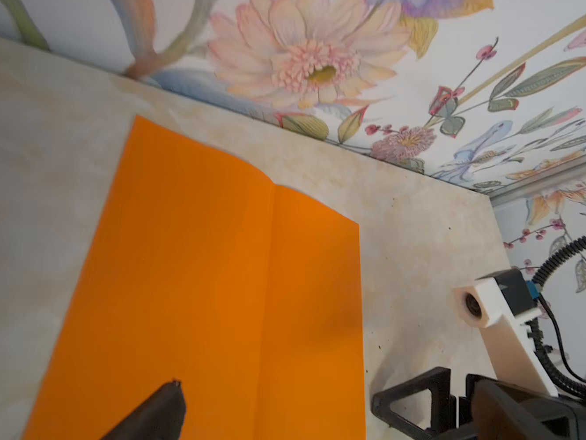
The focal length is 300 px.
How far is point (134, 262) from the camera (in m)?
0.161
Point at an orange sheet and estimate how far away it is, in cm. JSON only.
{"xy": [217, 298], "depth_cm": 18.7}
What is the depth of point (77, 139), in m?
0.159
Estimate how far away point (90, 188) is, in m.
0.157
